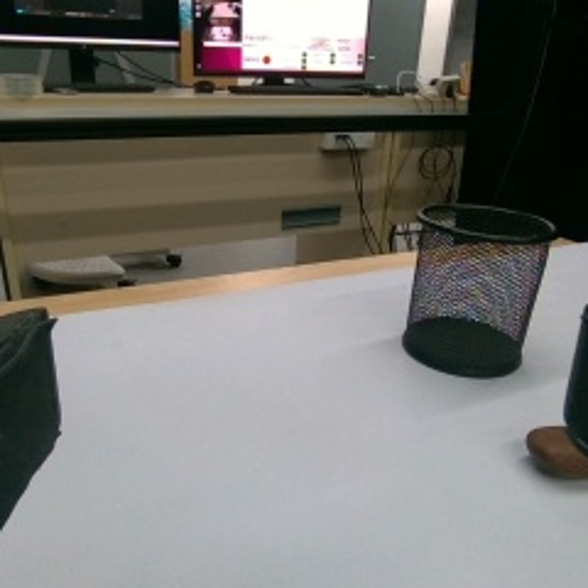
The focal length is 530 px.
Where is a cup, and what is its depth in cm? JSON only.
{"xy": [483, 243], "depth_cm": 32.1}
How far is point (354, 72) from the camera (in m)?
1.809
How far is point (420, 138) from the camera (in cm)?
167.4
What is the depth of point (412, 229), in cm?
179.9
